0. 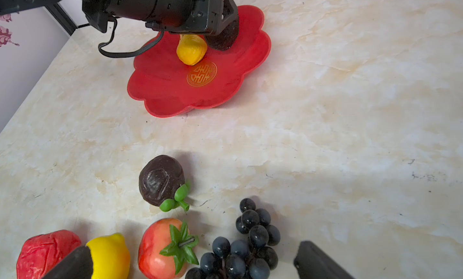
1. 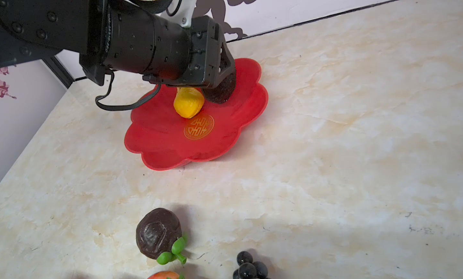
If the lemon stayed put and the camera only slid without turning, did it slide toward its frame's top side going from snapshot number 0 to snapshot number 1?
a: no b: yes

b

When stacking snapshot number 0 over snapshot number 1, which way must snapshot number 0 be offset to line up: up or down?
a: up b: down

b

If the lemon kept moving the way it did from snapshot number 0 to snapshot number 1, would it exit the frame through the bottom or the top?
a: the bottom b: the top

a

